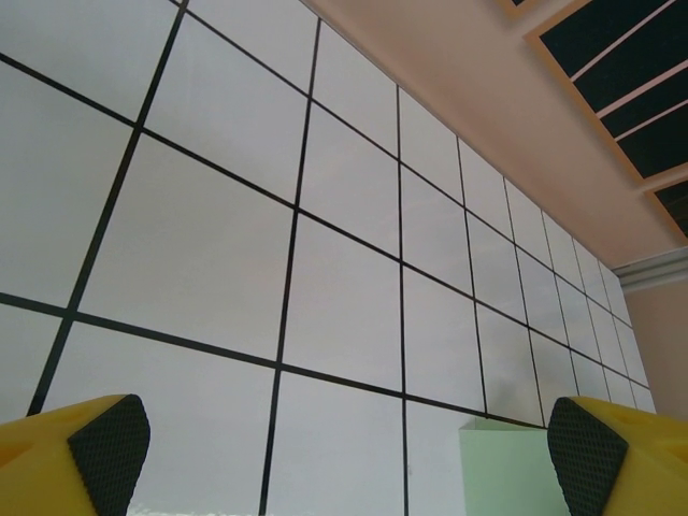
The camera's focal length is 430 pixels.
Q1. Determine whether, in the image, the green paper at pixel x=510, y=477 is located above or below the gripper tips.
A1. In the image, the green paper at pixel x=510, y=477 is below the gripper tips.

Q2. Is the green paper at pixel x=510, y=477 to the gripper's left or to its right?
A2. Going by the photo, right.

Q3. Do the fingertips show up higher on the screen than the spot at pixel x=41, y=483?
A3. Yes.

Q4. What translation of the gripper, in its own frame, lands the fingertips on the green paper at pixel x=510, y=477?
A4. You'd move 0.114 m to the right, 0.192 m down and 0.126 m forward.

